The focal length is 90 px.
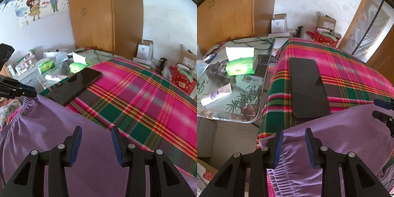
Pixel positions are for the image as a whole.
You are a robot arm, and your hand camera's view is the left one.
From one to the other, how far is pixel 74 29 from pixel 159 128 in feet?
4.97

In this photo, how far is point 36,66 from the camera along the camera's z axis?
2.550 ft

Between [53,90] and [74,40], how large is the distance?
54.56 inches

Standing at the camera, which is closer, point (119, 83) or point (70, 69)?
point (119, 83)

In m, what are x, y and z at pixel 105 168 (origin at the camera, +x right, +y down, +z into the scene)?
(0.012, 0.113, 0.121)

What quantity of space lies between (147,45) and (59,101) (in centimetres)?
118.3

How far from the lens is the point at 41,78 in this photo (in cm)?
58.5

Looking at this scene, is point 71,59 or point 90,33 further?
point 90,33

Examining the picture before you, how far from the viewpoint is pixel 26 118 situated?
0.601 feet

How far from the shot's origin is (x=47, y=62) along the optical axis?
2.125 feet

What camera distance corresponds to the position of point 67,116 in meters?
0.19

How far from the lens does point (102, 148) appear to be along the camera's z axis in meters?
0.15

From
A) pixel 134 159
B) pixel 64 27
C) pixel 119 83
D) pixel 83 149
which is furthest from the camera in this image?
pixel 64 27

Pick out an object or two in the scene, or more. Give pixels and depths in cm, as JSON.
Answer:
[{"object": "purple garment", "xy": [49, 128], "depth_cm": 16.9}]

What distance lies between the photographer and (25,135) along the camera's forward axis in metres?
0.16

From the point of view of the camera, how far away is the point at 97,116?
0.20 metres

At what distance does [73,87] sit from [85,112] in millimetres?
87

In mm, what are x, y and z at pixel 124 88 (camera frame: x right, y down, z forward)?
(72, -28, 251)
